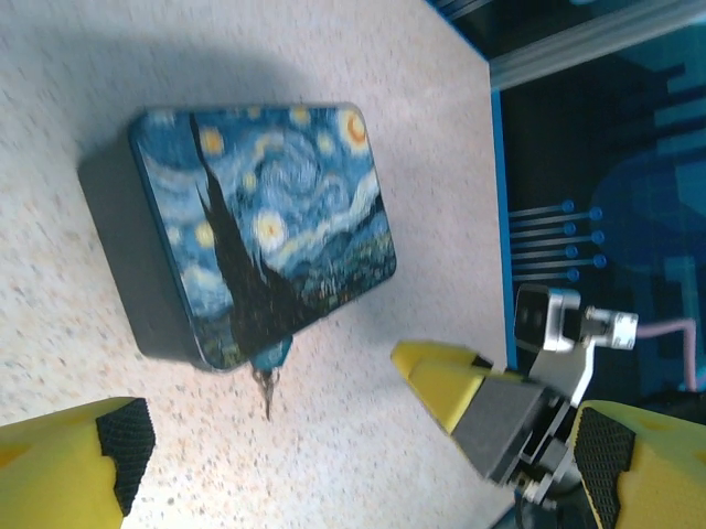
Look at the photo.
Before I pick it up, is the Starry Night tin wider than 7.1 centimeters? (Y/N)

Y

Measure longest side of the Starry Night tin.

18.4 centimeters

